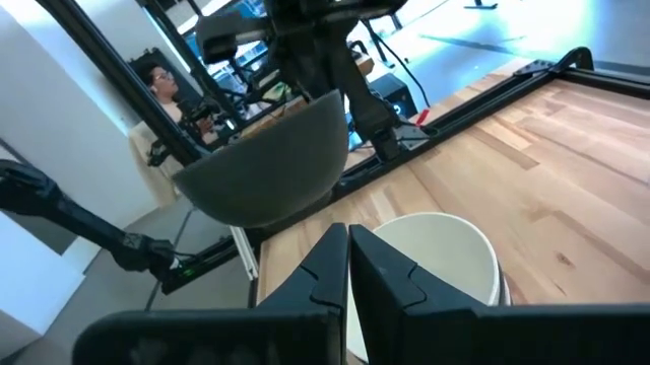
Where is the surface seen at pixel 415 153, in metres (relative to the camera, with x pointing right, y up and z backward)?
(0.198, 0.060, -0.716)

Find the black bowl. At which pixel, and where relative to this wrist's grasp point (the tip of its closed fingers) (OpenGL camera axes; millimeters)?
(270, 161), offset (-42, 30, -87)

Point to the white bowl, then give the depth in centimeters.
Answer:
[437, 265], 33.6 centimeters

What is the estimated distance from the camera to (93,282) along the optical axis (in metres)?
3.850

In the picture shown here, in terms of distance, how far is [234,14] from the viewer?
0.244 meters

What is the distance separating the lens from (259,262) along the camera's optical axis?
71.7cm

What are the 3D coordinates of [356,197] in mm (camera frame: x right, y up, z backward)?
(70, -34, -715)

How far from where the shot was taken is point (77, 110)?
3.626 m

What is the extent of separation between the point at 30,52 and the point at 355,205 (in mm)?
4250

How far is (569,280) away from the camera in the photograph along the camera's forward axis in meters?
0.363

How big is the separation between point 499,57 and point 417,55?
1.365m

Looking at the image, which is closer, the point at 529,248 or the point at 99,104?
the point at 529,248

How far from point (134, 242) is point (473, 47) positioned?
3.676 m

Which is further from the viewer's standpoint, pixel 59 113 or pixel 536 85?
pixel 59 113

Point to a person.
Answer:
[163,82]

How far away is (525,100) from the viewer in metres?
0.673

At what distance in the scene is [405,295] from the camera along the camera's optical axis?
0.206ft

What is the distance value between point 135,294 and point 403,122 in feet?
10.486

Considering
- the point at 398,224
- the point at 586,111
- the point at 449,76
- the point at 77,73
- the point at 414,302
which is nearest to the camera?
the point at 414,302

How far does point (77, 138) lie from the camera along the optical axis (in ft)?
12.246
